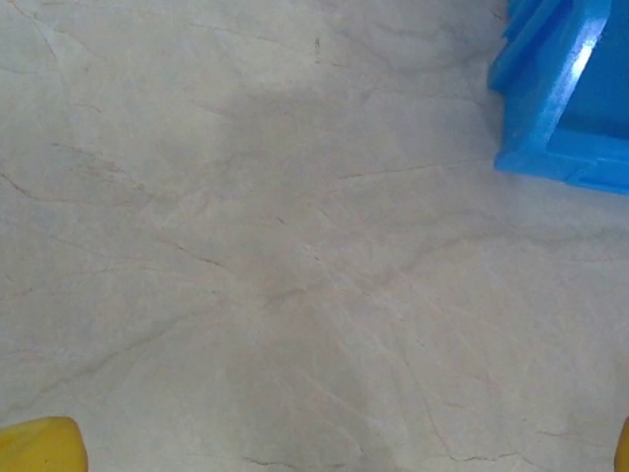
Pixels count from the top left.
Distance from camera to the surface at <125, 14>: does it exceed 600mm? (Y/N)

N

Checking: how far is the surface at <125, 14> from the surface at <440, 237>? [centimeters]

22.0cm

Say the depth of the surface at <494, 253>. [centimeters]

29.3cm

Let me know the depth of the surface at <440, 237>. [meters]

0.293m

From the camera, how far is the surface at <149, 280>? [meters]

0.279m

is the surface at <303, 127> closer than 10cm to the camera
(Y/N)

N

